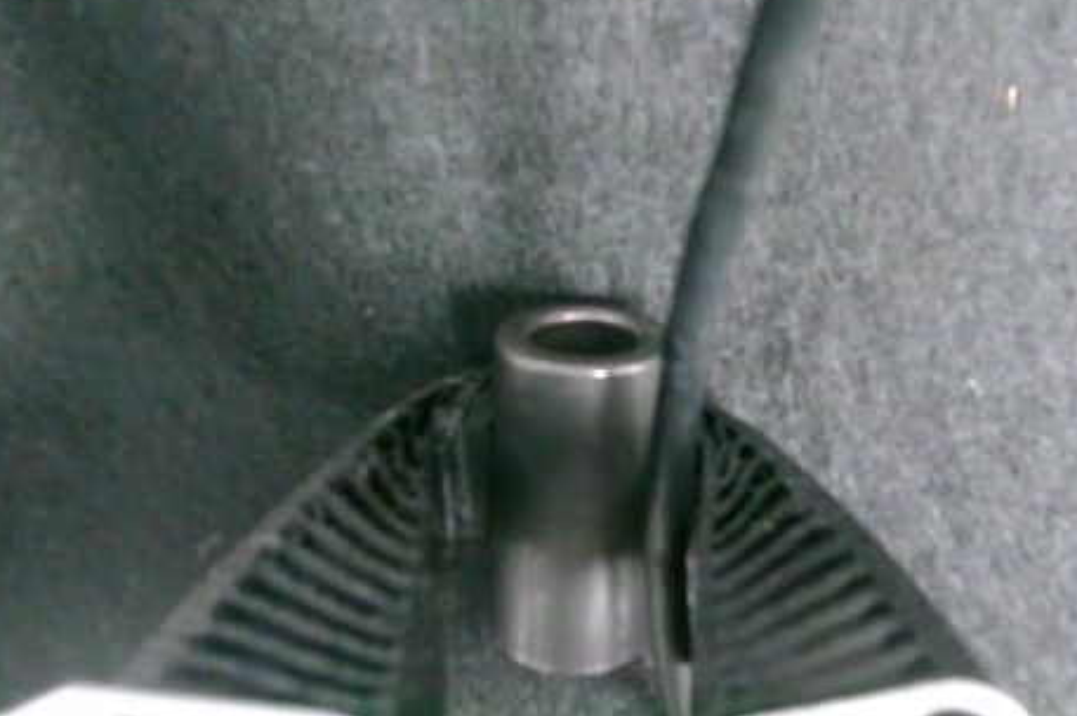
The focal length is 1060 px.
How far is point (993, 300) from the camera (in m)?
0.122
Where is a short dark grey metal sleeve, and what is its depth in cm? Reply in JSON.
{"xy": [573, 495], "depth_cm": 11.2}
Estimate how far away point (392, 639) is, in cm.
8.9
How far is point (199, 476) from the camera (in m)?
0.131
